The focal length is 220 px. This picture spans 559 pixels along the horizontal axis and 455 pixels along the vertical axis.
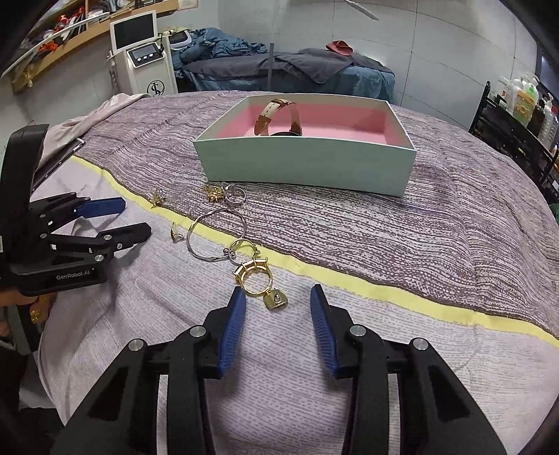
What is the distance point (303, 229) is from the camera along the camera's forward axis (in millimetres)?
158

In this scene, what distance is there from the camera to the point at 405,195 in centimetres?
17.3

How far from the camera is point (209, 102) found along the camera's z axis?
1.303 ft

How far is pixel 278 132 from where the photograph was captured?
0.252 m

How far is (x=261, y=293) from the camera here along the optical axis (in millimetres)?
126

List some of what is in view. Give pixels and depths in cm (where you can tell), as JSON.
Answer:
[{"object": "white machine", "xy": [147, 63]}, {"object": "gold ring", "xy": [257, 278]}, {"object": "massage bed", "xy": [297, 67], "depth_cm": 65.3}]

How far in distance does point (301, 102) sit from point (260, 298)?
259 mm

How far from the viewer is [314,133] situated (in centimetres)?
25.8

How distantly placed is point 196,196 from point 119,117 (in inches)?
21.43

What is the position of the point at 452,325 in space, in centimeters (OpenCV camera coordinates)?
(10.9, 5.6, 9.3)

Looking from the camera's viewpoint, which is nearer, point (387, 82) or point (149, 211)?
point (149, 211)

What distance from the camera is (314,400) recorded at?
0.080 meters

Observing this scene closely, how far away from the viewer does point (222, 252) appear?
5.96 inches

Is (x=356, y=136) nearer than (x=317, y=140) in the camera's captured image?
No

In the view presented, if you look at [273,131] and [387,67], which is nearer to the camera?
[273,131]

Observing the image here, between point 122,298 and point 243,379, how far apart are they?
108 mm

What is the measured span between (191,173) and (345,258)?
19.4 centimetres

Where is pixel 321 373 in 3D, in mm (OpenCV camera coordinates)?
(21, 70, 91)
